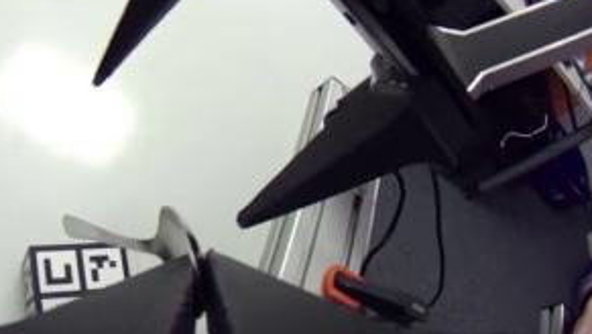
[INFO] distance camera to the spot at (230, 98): 43.9 centimeters.
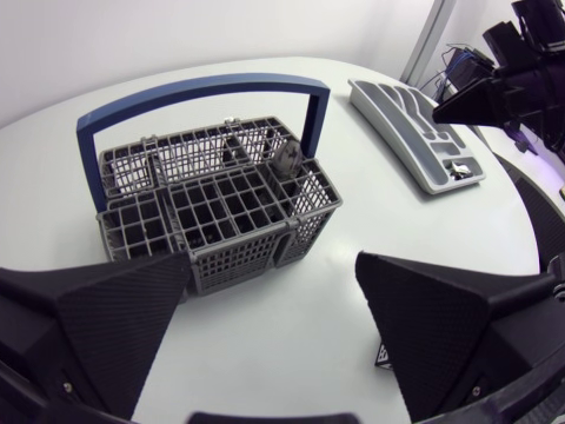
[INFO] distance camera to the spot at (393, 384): 26.4 centimeters.
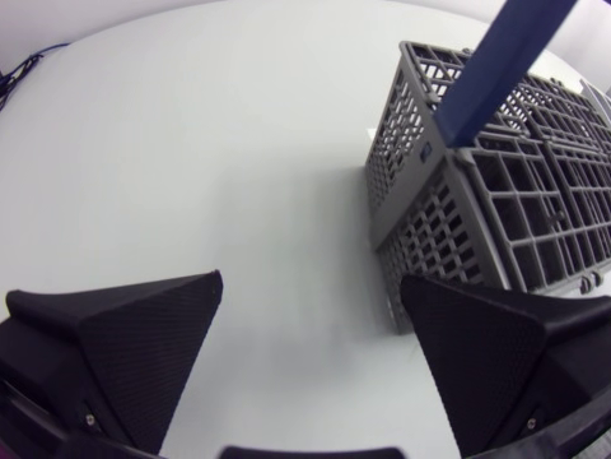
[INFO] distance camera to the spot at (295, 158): 23.6 centimeters.
